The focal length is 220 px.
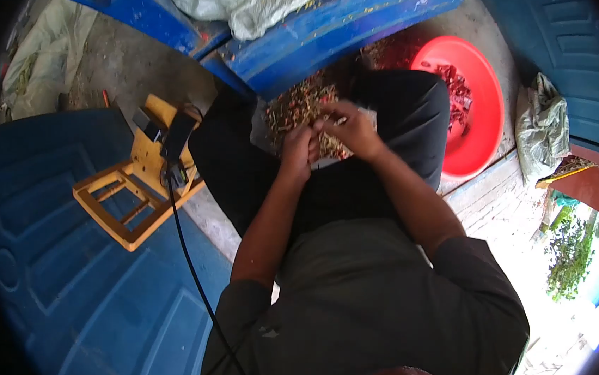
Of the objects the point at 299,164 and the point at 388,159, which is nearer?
the point at 388,159

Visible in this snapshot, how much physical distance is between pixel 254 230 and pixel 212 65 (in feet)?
1.056

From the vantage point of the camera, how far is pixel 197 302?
65.4 centimetres

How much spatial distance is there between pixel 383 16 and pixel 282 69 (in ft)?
1.025

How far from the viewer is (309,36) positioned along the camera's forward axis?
1.186ft

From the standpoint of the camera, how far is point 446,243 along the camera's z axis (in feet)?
0.991

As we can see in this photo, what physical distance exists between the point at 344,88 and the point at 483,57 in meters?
0.715

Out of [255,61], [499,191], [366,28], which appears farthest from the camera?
[499,191]

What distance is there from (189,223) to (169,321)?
0.529 m

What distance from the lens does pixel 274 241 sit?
1.319 ft

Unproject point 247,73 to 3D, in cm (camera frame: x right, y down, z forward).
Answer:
(-10.6, -22.3, 37.7)

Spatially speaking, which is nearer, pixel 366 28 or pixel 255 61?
pixel 255 61

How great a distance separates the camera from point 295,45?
1.200ft

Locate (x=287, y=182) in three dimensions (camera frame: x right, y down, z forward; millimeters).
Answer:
(-23, -8, 403)

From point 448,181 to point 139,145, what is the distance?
4.721ft

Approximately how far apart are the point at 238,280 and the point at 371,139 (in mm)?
366

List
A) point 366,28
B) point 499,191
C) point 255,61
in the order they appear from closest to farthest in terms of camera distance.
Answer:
point 255,61 → point 366,28 → point 499,191

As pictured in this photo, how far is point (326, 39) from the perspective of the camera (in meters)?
0.407

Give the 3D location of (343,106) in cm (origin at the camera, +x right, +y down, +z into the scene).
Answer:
(8.3, -15.3, 38.1)

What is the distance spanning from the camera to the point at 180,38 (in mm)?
219

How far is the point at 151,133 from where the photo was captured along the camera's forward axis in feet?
1.713

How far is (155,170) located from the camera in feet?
2.030
